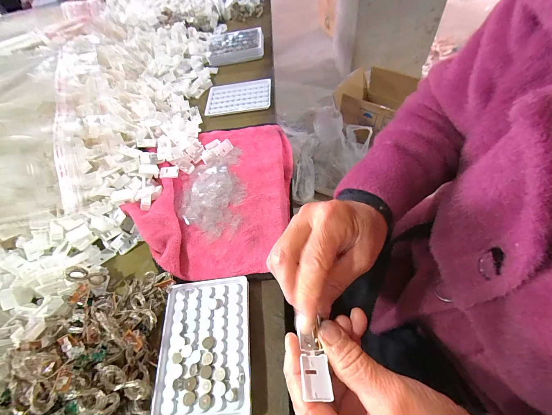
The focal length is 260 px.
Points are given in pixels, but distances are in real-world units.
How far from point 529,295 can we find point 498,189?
3.30 inches

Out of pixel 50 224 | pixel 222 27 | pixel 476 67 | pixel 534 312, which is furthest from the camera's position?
pixel 222 27

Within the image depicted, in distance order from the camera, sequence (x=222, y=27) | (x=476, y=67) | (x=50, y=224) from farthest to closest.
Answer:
(x=222, y=27)
(x=50, y=224)
(x=476, y=67)

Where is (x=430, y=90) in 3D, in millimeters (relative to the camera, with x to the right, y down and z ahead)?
(188, -142, 310)

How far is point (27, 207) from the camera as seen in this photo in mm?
326

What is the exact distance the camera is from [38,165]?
345 mm

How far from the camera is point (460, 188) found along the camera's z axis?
0.850 ft

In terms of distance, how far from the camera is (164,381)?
0.255 meters

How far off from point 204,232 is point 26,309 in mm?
217

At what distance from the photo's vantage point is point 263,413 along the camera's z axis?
0.241m

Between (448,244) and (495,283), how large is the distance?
64mm

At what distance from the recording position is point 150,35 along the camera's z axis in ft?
1.879

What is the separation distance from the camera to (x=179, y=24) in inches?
24.22

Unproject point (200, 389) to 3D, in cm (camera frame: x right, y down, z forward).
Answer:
(-7.1, 17.1, 24.0)

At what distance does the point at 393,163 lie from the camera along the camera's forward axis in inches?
10.77

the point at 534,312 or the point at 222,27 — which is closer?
the point at 534,312

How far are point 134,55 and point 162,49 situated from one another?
66mm

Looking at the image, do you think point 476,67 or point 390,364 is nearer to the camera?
point 476,67

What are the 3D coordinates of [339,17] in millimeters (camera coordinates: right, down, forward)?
(493, -1471, 1979)

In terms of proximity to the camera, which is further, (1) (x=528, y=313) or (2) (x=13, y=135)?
(2) (x=13, y=135)

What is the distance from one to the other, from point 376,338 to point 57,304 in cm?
41.1

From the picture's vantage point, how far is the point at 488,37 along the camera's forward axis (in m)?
0.229

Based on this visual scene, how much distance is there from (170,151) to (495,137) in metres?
0.411
